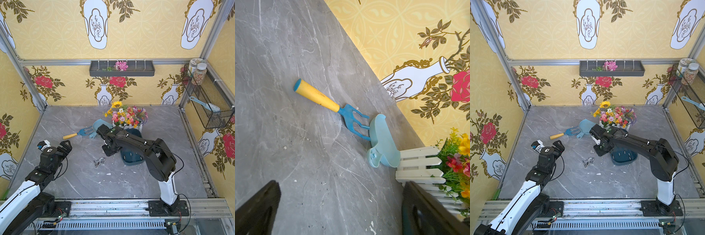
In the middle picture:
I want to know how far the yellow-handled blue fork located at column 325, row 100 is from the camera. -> It's roughly 26.4 cm from the lens.
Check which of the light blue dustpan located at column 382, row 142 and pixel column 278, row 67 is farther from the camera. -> My answer is the light blue dustpan located at column 382, row 142.
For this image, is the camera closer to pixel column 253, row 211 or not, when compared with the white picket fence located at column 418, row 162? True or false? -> True
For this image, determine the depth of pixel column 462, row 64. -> Roughly 46.8 cm.
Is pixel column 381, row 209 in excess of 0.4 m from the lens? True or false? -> False
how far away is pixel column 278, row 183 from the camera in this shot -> 17.8 cm, roughly.
